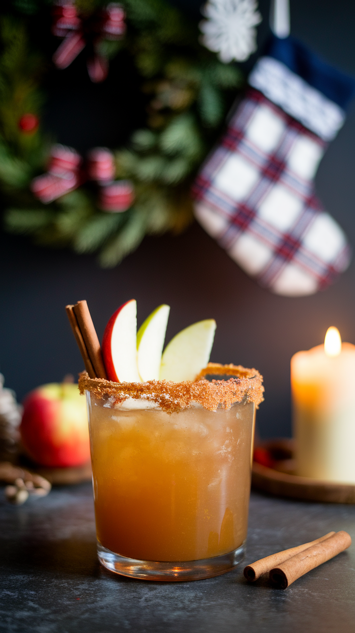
Q: Teleop here, how wide is the red apple located at (56, 426) so I can set the jaws?
A: About 2.4 inches.
Q: Could you tell me the width of the amber cocktail drink?
A: About 3.4 inches.
Q: I'm about to grab the apple slice located at (121, 345). How wide is it?
A: About 0.7 inches.
Q: The red plaid ribbon bow located at (76, 174), length end to end?
A: About 3.5 inches.
